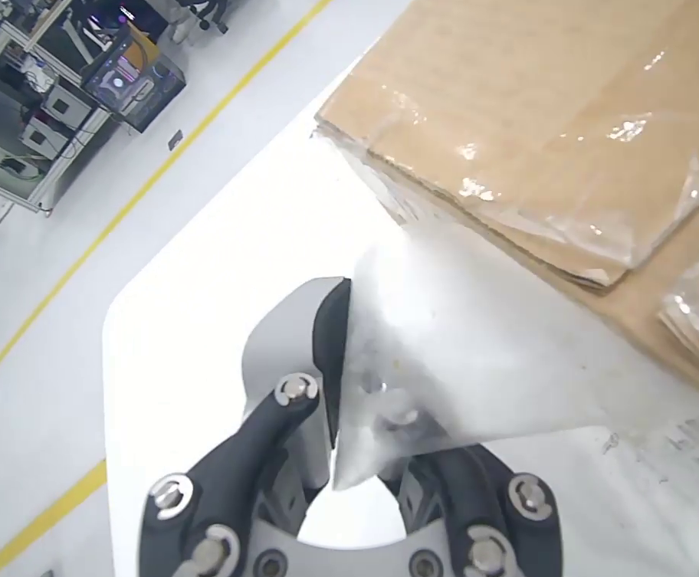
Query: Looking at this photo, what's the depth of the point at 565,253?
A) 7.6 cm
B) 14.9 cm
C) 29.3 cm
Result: A) 7.6 cm
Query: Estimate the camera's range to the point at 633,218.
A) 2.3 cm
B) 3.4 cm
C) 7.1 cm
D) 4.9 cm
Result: C) 7.1 cm
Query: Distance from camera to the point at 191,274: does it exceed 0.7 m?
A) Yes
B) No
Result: B) No
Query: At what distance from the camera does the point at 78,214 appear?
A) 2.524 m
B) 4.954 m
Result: A) 2.524 m
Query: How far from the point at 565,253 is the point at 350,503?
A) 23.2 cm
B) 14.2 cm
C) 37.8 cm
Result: A) 23.2 cm
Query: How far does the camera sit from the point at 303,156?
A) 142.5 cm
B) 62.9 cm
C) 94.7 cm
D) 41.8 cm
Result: D) 41.8 cm
